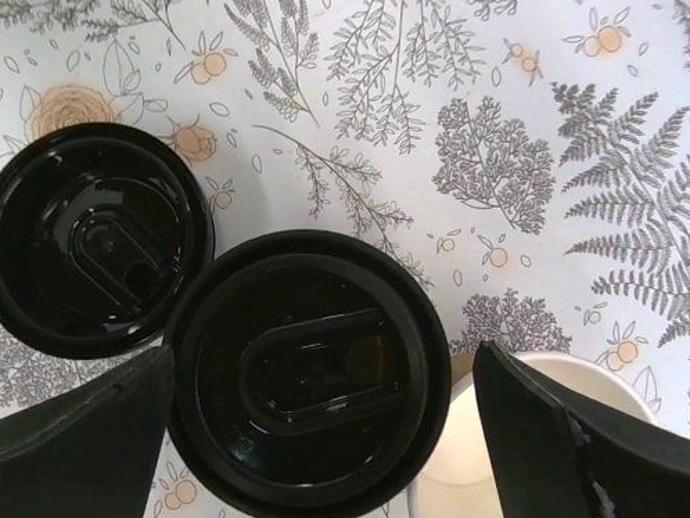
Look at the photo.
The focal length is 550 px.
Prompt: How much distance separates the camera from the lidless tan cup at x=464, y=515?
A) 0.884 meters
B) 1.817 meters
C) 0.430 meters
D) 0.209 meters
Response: D) 0.209 meters

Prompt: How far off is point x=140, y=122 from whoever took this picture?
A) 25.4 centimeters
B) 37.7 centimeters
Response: A) 25.4 centimeters

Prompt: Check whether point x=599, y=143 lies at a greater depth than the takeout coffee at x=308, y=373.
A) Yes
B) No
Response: A) Yes

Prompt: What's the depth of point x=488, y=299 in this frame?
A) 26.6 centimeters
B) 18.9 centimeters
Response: A) 26.6 centimeters

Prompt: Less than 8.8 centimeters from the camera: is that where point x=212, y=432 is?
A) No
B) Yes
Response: A) No

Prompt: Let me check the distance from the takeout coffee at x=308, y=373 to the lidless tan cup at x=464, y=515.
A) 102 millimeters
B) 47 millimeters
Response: A) 102 millimeters

